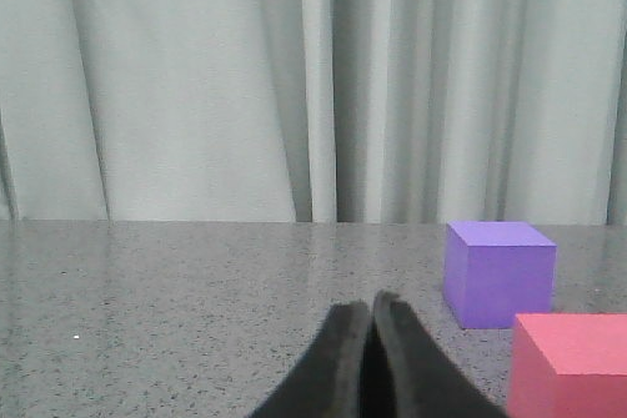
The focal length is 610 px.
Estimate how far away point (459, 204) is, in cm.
68.5
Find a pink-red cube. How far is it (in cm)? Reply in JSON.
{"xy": [601, 389], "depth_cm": 24.5}
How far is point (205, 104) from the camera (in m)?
0.641
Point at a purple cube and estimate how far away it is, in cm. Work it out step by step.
Position in the image: (498, 262)
Endpoints: (445, 273), (554, 276)
Size in the image = sqrt((554 - 445)^2 + (276 - 273)^2) = 109 px
Real size: about 7.8 cm
Depth = focal length * real size / size in the image = 610 * 7.8 / 109 = 43.7 cm
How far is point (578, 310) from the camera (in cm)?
45.7
